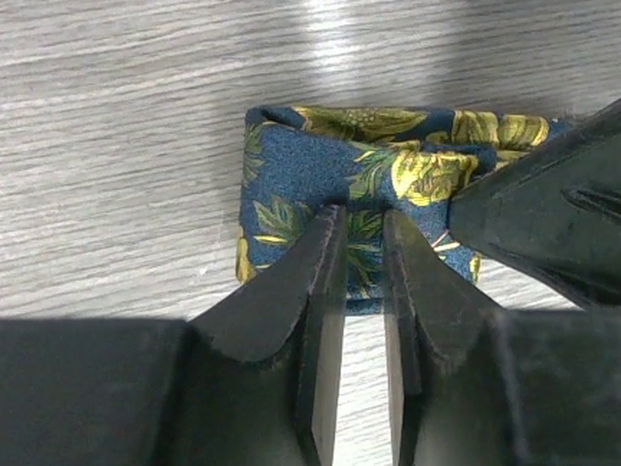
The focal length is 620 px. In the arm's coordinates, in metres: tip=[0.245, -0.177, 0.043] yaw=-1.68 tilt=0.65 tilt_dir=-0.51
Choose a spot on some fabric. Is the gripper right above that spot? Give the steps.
Fabric: at (378, 160)
Where the gripper would land: (361, 223)
Offset right in the picture ≈ 0.003 m
Offset up in the picture ≈ 0.015 m
Picture right, in the arm's axes = (cos(yaw), sin(yaw)) = (cos(-1.68), sin(-1.68)) = (-0.109, -0.994)
Picture up, in the arm's axes = (-sin(yaw), cos(yaw)) = (0.994, -0.109)
Move = offset right × picture right + offset up × picture up = 0.003 × (-0.109, -0.994) + 0.015 × (0.994, -0.109) = (0.015, -0.005) m
New position = tip + move = (0.245, -0.177) + (0.015, -0.005) = (0.260, -0.182) m
Length of the move = √(0.015² + (-0.005)²) = 0.016 m
Lined up (within 0.02 m)? 0.016 < 0.02, so yes
